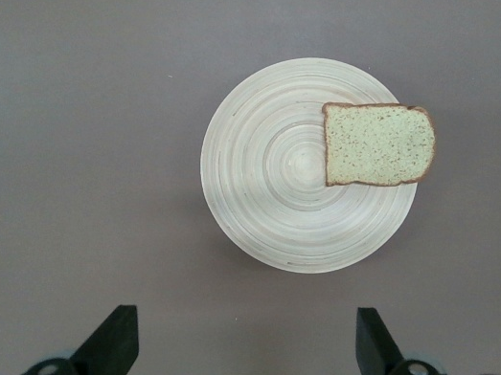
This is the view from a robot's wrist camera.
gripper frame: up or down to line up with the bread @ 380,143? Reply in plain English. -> For pointing at the bread @ 380,143, the required vertical shift in the tool frame is up.
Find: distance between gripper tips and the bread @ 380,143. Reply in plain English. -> Straight-line range from the fingertips to the bread @ 380,143: 37.2cm.
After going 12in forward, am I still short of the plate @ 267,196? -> yes
